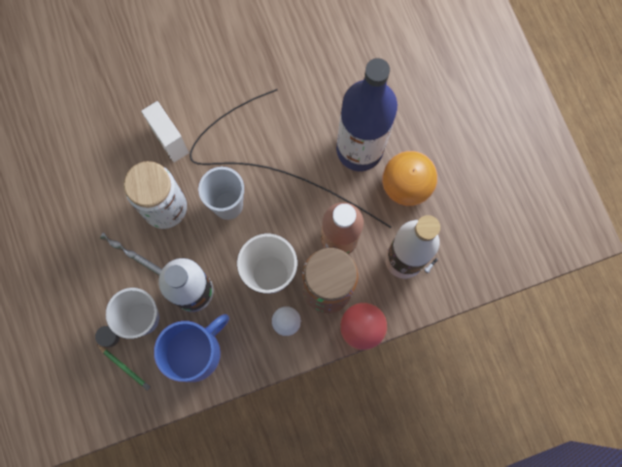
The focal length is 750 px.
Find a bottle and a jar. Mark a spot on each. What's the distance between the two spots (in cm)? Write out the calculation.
Bottle: at (413, 247), depth ≈ 99.5 cm
Jar: at (328, 280), depth ≈ 100.6 cm
Offset in the image plane ≈ 12.0 cm
Depth offset = 100.6 - 99.5 = 1.1 cm
Straight-line distance = √(offset in the image plane² + depth offset²) = √(12.0² + 1.1²) = 12.1 cm
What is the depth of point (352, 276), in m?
1.007
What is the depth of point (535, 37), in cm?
200.3
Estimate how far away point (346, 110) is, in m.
1.010
